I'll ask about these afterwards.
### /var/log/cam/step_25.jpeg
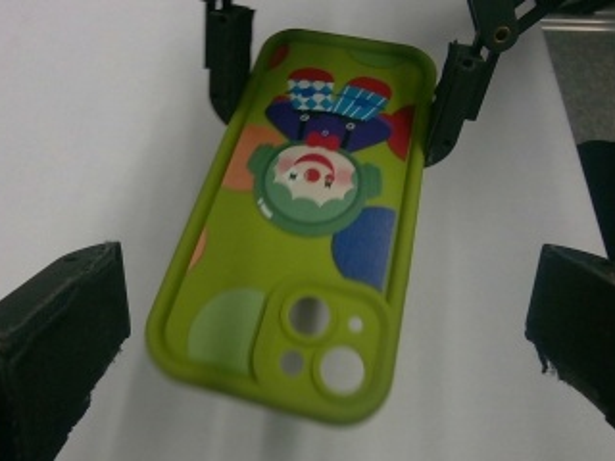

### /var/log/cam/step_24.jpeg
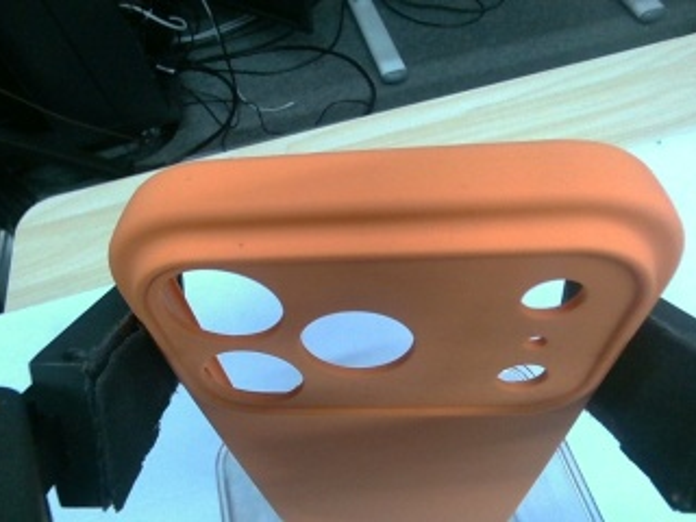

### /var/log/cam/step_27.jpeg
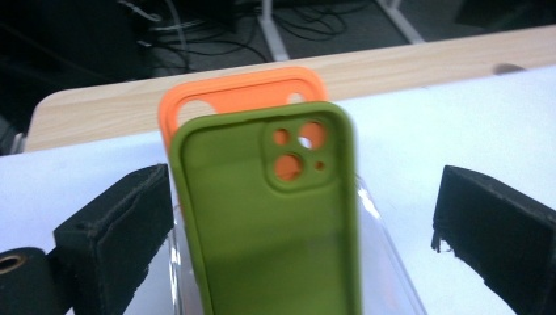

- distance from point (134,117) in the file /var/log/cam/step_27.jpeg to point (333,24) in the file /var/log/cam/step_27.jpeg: 151.3 centimetres
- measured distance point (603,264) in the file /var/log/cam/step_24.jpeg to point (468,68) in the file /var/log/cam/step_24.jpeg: 139.1 centimetres
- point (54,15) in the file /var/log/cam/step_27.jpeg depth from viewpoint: 90.9 centimetres
